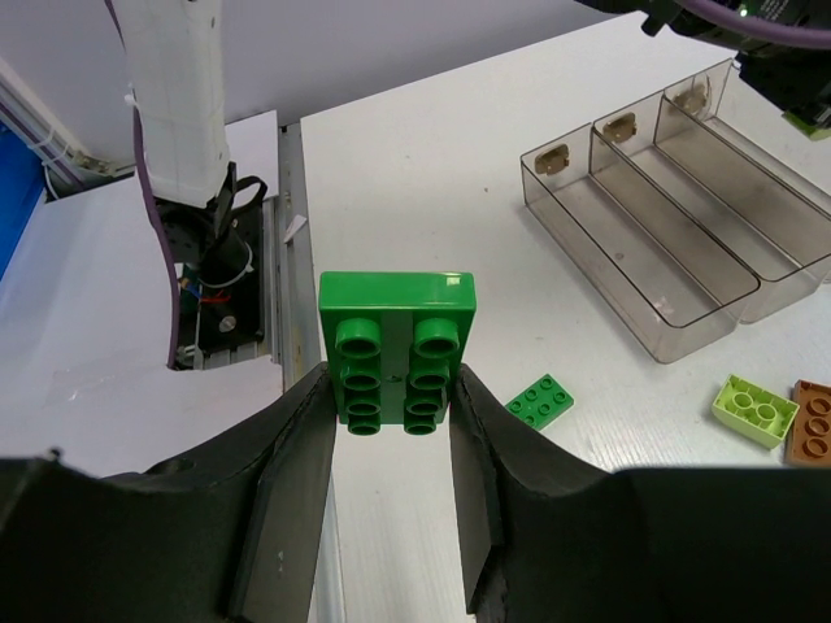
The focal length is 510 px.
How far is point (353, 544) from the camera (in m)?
0.40
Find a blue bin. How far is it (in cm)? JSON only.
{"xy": [21, 171], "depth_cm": 73.1}
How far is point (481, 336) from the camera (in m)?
0.47
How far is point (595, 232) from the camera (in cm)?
50.4
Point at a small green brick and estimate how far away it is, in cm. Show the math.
Pixel: (543, 401)
Edge pixels: (528, 388), (552, 420)
Apparent span = sqrt((552 - 528)^2 + (420 - 388)^2) = 40 px
Actual span ≈ 3.2 cm
Distance = focal length * actual span / apparent span = 510 * 3.2 / 40 = 40.8 cm
